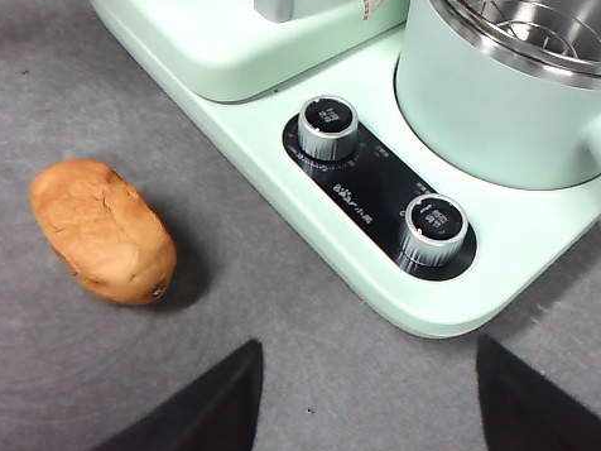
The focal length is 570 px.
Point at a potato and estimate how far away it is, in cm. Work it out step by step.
Pixel: (96, 221)
Edge pixels: (54, 164), (155, 299)
Apparent span = sqrt((155 - 54)**2 + (299 - 164)**2) = 169 px
True span ~ 9.1 cm
Distance = focal length * true span / apparent span = 570 * 9.1 / 169 = 30.7 cm
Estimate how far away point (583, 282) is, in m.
0.368
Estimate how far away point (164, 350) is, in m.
0.308
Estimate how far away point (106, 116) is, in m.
0.392
